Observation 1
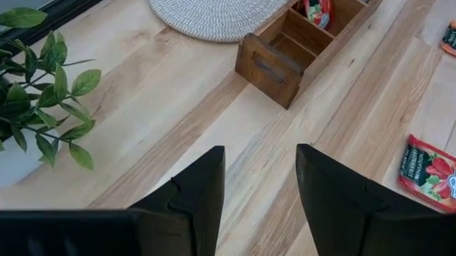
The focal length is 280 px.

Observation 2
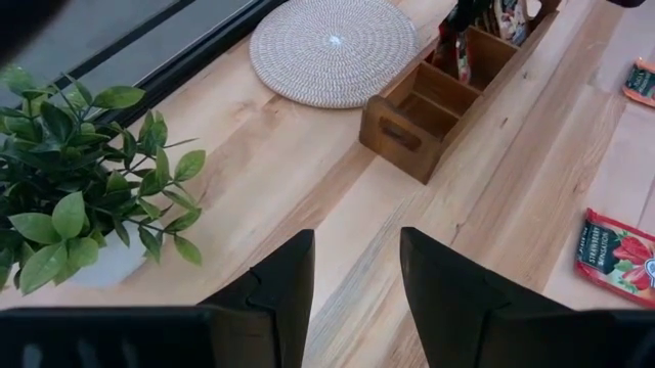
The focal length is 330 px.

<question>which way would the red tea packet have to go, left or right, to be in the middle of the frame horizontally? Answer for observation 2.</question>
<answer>left</answer>
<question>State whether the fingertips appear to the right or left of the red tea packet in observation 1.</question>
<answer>left</answer>
